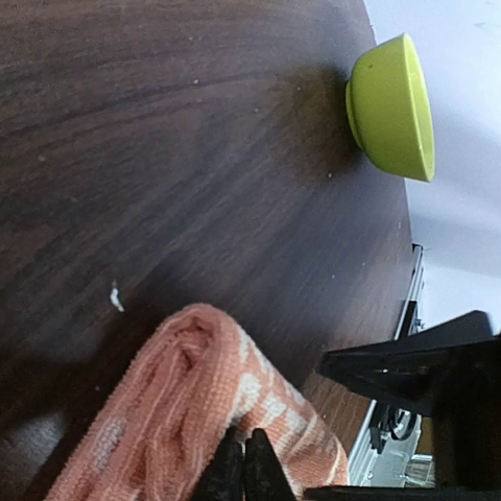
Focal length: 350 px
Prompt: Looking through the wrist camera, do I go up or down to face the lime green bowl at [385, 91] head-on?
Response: Up.

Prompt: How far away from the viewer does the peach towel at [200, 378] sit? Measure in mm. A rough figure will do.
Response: Approx. 81 millimeters.

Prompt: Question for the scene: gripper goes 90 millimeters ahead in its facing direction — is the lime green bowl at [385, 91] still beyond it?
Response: Yes.

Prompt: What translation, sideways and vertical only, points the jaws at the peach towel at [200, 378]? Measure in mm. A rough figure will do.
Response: Left 11 millimeters, up 28 millimeters.

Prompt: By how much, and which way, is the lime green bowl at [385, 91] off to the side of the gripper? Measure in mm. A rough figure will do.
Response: Right 87 millimeters.

